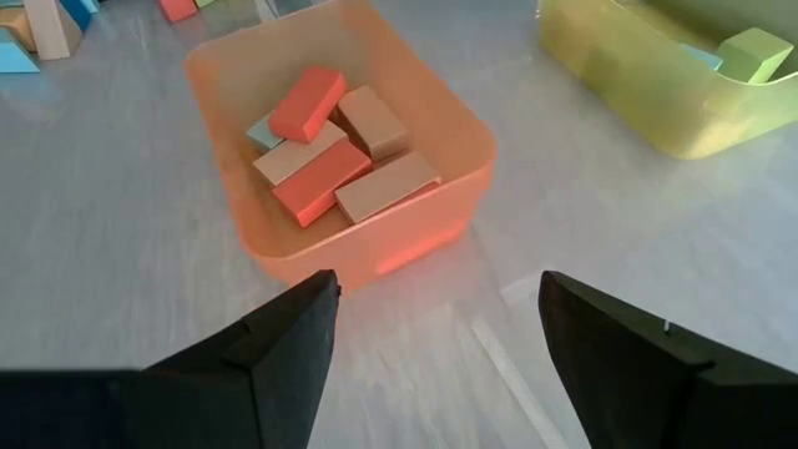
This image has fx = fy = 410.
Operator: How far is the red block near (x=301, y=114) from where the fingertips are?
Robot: 0.199 m
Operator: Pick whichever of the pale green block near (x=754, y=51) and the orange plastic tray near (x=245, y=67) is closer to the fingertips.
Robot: the orange plastic tray
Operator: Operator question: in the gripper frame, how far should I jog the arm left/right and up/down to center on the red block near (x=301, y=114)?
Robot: 0.076 m to the left; 0.029 m up
